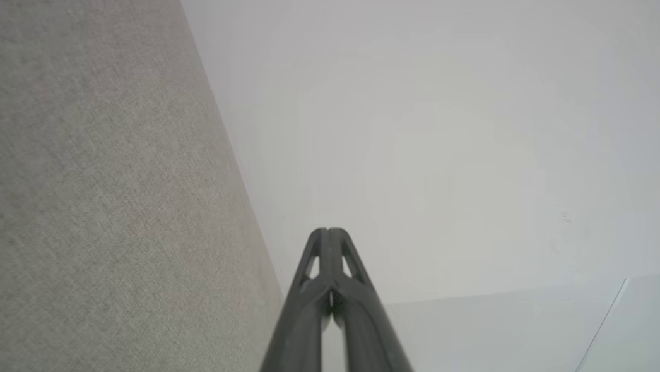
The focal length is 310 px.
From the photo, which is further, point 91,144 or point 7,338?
point 91,144

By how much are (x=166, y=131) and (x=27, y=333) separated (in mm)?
158

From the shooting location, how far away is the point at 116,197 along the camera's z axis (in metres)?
0.183

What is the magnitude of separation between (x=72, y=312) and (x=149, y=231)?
0.224ft

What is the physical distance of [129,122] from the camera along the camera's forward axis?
202mm

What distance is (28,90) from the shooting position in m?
0.138

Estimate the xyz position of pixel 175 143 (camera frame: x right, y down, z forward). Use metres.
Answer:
(-0.128, -0.035, 0.251)

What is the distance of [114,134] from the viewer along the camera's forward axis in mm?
188

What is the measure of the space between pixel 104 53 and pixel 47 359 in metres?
0.173

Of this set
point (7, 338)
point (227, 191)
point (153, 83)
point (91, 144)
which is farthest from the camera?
point (227, 191)

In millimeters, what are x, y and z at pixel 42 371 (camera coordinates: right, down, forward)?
(-131, 84, 131)

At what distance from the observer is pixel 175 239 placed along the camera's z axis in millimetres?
234

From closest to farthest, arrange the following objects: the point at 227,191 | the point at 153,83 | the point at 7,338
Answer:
the point at 7,338 → the point at 153,83 → the point at 227,191

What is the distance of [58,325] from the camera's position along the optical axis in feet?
0.461

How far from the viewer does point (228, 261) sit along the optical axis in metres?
0.314

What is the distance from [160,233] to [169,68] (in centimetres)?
14.0

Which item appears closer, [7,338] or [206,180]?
[7,338]

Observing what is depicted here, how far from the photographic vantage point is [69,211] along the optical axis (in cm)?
15.3

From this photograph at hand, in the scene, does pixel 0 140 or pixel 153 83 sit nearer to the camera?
pixel 0 140

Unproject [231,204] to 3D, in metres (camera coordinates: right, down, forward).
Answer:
(-0.111, 0.021, 0.343)

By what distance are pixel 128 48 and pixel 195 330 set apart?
0.715ft

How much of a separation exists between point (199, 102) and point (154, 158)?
10.0 centimetres

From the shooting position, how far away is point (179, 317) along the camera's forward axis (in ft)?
0.741
